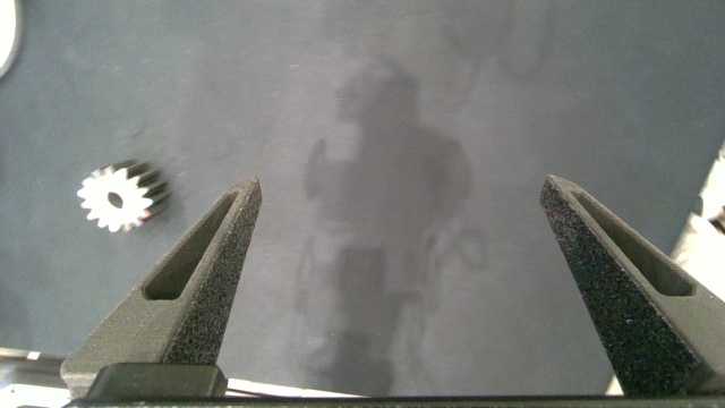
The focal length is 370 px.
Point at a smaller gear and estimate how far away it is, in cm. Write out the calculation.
Position in the image: (125, 193)
Edge pixels: (104, 168), (143, 224)
Span in the image = sqrt((143 - 104)^2 + (224 - 168)^2) = 68 px
True span: about 4.9 cm
Depth = focal length * true span / span in the image = 370 * 4.9 / 68 = 26.7 cm
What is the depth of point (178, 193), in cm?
30.6
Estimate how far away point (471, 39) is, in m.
0.269
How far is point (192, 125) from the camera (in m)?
0.289
